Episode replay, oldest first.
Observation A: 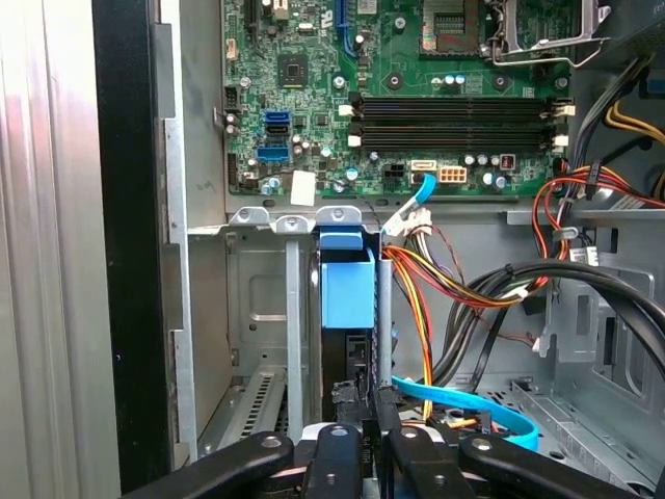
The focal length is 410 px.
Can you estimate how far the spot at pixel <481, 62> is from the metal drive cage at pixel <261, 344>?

0.266 m.

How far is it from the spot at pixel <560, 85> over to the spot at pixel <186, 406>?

0.314 m.

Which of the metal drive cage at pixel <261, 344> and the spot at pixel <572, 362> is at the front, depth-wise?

The spot at pixel <572, 362>.

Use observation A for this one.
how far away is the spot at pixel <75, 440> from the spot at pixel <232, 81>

0.312 m.

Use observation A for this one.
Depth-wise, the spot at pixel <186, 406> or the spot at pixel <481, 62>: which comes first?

The spot at pixel <186, 406>.

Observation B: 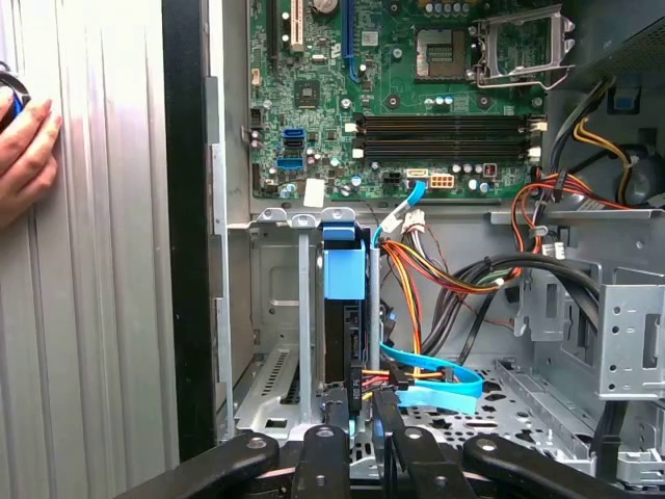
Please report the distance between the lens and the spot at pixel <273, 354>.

0.356 m.

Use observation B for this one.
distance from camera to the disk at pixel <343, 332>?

0.223 m.

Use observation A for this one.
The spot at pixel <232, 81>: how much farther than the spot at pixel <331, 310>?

0.128 m.

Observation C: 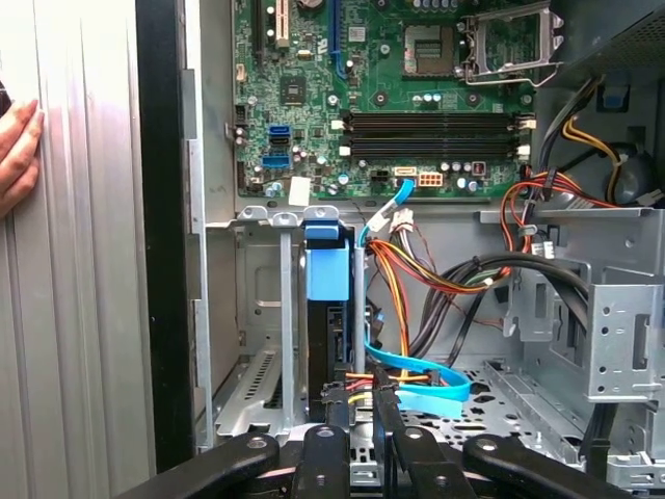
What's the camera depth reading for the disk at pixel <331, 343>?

0.218 m.

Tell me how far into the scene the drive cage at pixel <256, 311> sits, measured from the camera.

0.372 m.

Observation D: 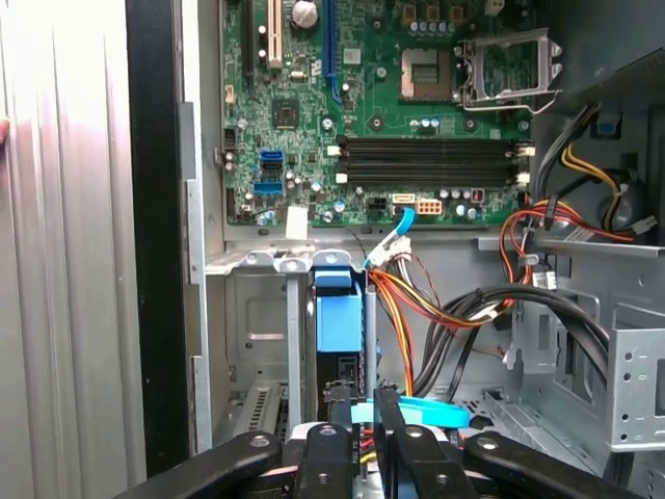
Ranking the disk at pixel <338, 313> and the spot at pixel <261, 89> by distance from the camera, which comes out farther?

The spot at pixel <261, 89>.

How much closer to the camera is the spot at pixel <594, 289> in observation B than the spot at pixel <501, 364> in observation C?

0.117 m.

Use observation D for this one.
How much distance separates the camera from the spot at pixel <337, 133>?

0.325 m.

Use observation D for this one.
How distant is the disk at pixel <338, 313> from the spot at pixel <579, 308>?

0.160 m.

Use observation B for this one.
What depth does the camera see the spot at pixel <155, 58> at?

0.363 m.

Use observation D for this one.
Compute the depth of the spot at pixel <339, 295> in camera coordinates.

0.194 m.

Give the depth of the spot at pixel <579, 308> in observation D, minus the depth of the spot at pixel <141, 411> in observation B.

-0.146 m.

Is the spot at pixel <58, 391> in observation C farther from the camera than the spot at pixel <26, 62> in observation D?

Yes.

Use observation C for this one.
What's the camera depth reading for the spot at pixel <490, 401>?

0.304 m.

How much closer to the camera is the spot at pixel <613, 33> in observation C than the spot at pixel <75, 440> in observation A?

0.083 m.

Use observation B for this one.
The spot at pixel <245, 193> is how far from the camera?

0.347 m.

